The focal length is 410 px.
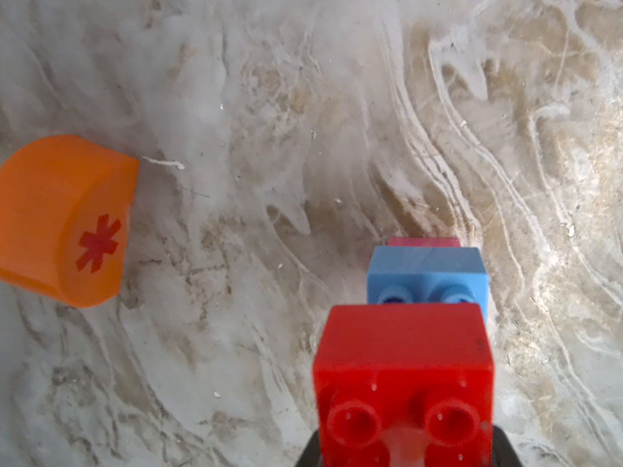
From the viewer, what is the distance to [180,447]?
0.795ft

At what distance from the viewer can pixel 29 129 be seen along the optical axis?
8.21 inches

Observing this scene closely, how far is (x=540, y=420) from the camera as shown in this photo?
186 mm

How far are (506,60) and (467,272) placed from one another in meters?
0.10

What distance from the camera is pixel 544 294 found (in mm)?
168

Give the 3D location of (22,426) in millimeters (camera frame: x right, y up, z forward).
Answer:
(-147, -95, 262)

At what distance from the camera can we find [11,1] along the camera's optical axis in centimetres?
19.3

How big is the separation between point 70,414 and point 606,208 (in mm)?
284

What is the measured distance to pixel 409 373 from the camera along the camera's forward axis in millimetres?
67

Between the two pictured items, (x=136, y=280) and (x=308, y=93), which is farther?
(x=136, y=280)

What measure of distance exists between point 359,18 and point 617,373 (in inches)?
7.54

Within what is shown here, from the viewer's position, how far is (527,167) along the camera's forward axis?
15.5cm

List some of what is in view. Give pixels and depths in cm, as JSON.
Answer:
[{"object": "long red brick", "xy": [401, 363], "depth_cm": 6.8}, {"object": "light-blue brick", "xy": [426, 273], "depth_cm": 10.0}, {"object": "orange dome", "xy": [53, 219], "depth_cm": 17.6}]

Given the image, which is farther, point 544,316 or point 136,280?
point 136,280

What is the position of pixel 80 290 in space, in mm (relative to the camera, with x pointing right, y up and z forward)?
(-90, -21, 196)

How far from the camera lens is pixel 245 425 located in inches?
9.01

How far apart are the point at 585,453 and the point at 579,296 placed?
83 mm

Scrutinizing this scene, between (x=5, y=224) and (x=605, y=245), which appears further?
(x=5, y=224)
